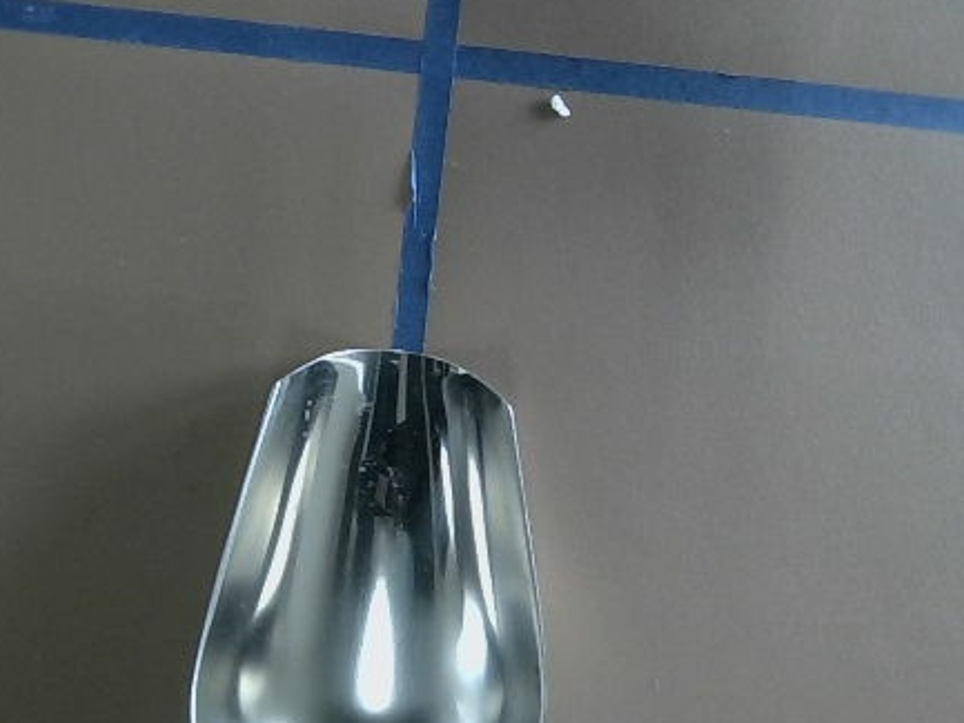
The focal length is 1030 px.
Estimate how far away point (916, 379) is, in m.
0.321
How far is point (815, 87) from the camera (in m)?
0.315
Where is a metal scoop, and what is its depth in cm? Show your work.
Pixel: (368, 679)
Opposite edges: (201, 648), (539, 648)
Apparent size = 539 - 201 = 338 px
Actual size ≈ 9.7 cm
Depth = focal length × actual size / apparent size = 1030 × 9.7 / 338 = 29.6 cm
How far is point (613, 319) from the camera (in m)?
0.318
